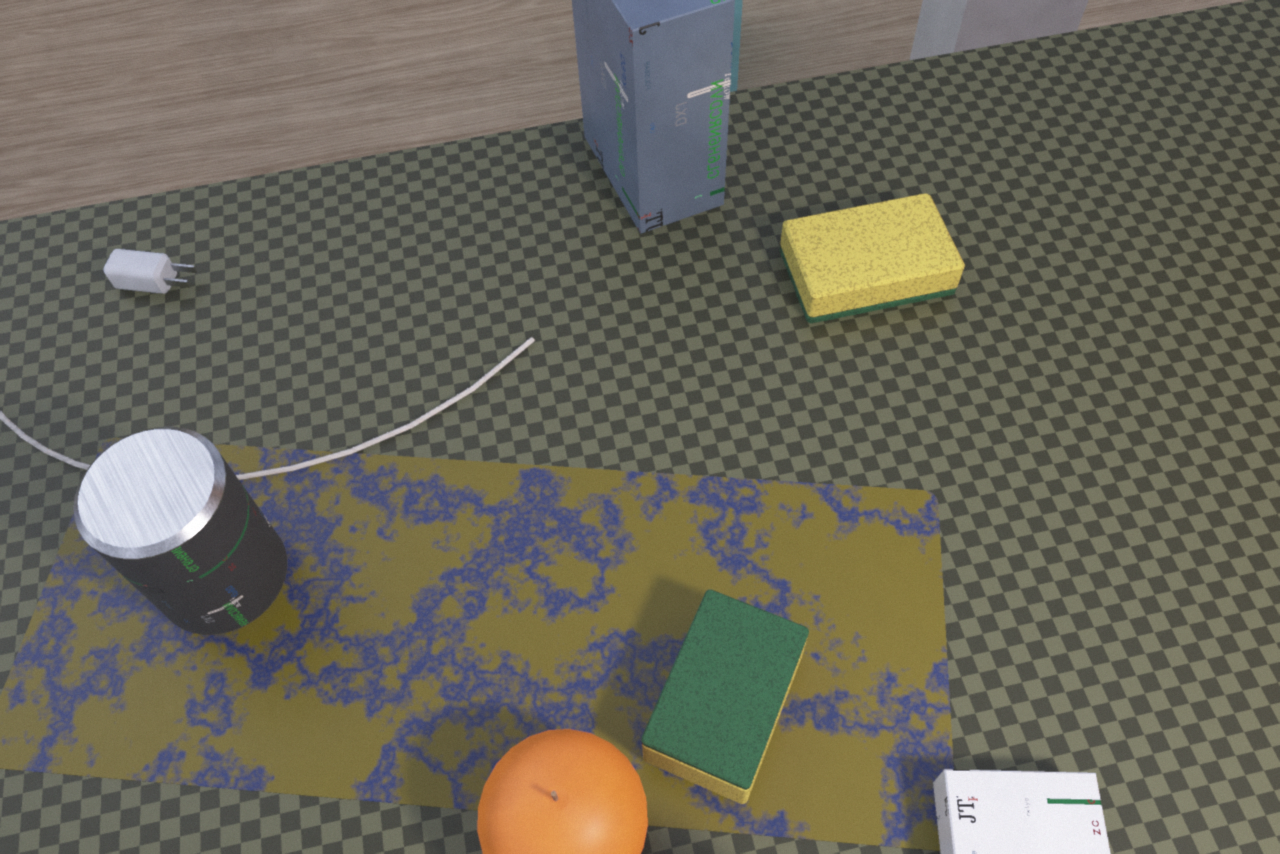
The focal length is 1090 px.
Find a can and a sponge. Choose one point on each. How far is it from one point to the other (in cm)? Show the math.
Can: at (181, 530), depth ≈ 52.4 cm
Sponge: at (724, 695), depth ≈ 54.8 cm
Offset in the image plane ≈ 27.6 cm
Depth offset = 54.8 - 52.4 = 2.4 cm
Distance = √(offset in the image plane² + depth offset²) = √(27.6² + 2.4²) = 27.7 cm
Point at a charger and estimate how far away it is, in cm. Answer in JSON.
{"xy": [144, 271], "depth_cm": 72.5}
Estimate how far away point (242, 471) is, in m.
0.667
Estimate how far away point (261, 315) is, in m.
0.731
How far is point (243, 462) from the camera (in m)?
0.670
